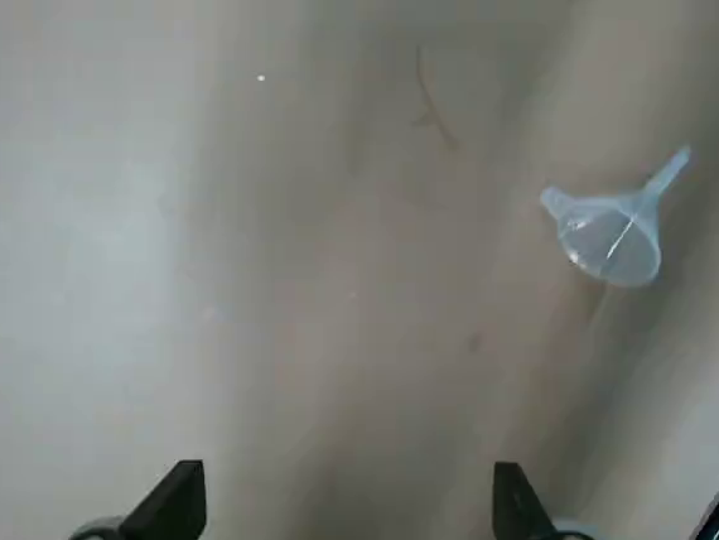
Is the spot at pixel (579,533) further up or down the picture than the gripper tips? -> Down
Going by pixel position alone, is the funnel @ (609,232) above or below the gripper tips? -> Above
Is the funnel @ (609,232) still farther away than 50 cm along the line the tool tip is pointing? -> Nope
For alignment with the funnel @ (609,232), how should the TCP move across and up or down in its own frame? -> Right: 21.2 cm / up: 8.3 cm
